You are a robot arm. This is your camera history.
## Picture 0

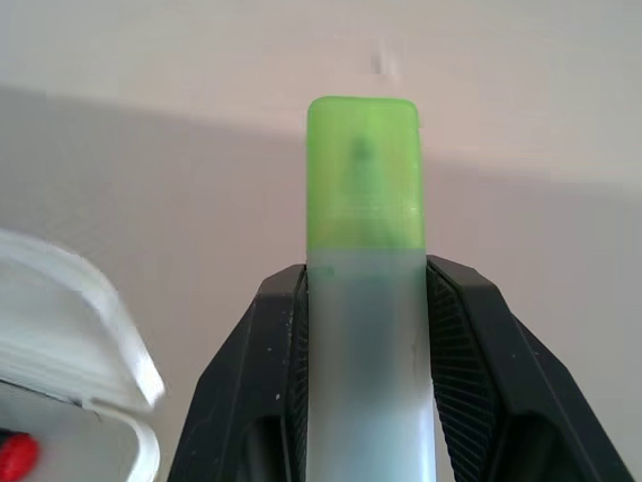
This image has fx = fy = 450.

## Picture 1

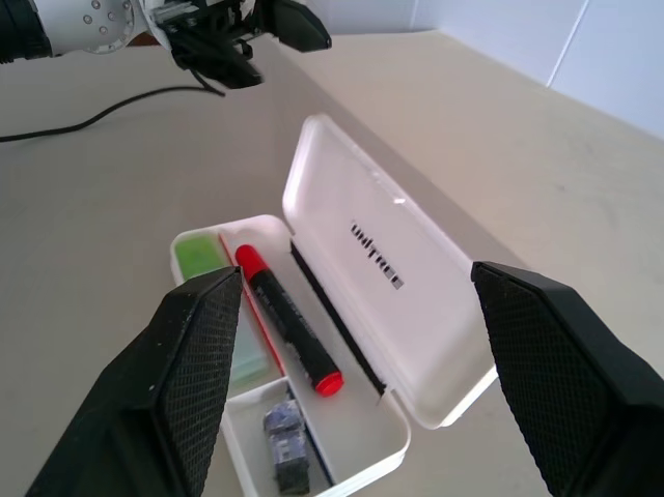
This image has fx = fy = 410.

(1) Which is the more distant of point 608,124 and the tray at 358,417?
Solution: point 608,124
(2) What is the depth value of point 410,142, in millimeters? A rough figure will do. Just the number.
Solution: 479
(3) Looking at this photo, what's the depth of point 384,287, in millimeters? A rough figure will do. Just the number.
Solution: 230
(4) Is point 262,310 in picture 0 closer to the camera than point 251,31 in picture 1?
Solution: yes
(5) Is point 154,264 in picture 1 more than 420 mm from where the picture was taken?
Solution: no
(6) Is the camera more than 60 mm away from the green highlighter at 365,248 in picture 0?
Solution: yes
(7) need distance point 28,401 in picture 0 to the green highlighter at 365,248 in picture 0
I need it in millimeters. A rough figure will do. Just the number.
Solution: 182
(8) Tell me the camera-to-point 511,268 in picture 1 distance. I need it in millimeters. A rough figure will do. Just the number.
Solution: 92
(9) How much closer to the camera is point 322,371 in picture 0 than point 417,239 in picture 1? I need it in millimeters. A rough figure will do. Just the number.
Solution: 117
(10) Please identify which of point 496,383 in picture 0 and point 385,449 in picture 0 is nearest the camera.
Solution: point 496,383 in picture 0
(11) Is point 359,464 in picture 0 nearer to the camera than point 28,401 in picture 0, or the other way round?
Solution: point 359,464 in picture 0
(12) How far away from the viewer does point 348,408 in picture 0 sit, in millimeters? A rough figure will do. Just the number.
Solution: 85
